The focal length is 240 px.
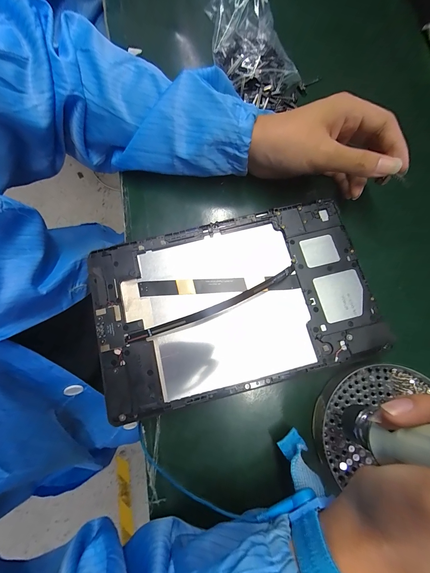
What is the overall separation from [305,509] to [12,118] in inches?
14.63

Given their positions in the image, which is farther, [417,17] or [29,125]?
[417,17]

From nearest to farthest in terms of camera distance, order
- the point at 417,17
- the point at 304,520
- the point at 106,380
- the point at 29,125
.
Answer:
the point at 304,520 < the point at 106,380 < the point at 29,125 < the point at 417,17

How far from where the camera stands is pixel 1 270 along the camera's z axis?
0.218m

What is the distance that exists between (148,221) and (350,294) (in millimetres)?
217

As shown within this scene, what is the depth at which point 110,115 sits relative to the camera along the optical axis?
0.806ft

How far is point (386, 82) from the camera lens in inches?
17.64

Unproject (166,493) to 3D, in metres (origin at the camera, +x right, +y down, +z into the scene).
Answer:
(-0.041, 0.173, 0.204)

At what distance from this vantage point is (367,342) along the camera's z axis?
20.5cm

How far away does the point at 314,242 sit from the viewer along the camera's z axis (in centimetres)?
22.9

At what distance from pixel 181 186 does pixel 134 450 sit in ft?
3.038

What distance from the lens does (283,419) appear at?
0.719 ft

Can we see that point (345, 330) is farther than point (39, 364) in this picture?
No

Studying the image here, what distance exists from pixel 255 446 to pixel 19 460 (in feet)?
0.647

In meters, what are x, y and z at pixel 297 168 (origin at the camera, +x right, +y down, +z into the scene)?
(0.076, -0.108, 0.224)

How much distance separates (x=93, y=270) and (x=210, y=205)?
0.155 meters

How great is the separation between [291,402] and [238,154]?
23.3 cm

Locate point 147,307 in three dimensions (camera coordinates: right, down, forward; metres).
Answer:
(-0.060, 0.018, 0.217)

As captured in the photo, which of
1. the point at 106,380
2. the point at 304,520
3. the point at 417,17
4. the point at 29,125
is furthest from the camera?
the point at 417,17

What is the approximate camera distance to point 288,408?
22.1 cm

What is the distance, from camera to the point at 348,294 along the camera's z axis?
8.61 inches

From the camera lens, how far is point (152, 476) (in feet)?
0.674

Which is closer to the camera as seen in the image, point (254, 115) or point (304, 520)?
point (304, 520)
